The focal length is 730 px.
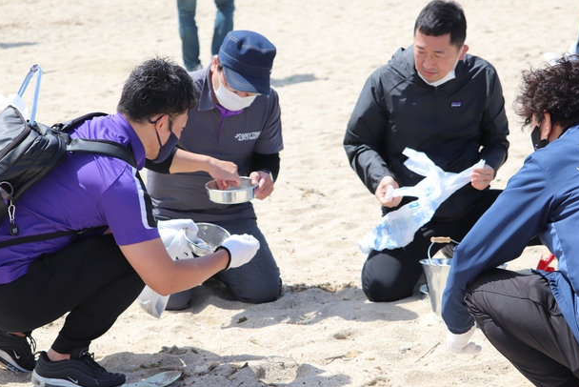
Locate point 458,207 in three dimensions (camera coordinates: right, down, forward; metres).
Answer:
(0.86, 0.07, 3.71)

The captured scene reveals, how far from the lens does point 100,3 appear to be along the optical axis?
1184 cm

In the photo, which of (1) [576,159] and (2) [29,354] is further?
(2) [29,354]

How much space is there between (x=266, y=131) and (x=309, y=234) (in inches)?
33.1

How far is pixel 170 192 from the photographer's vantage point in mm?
3820

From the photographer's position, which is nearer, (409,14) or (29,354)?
(29,354)

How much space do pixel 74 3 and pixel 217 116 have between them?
8995mm

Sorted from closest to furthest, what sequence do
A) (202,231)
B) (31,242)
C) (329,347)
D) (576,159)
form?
(576,159)
(31,242)
(329,347)
(202,231)

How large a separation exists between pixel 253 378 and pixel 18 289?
0.94m

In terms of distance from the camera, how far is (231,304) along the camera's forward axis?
3.73 metres

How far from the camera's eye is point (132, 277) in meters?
2.82

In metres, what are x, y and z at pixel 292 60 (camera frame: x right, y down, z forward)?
(0.04, -1.55, 8.54)

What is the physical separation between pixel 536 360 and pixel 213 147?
2.00 m

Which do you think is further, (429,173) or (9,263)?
(429,173)

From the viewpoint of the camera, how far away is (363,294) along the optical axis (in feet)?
12.4

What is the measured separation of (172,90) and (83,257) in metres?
0.70

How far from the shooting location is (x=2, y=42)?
9.33 metres

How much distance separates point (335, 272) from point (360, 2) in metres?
8.24

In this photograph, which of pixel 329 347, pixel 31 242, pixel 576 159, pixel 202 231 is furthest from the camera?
pixel 202 231

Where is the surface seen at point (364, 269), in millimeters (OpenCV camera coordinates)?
(379, 384, 3726)

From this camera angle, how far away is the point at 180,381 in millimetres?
2871

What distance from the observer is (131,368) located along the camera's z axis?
3.01 m

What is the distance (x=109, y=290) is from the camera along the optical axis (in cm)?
278
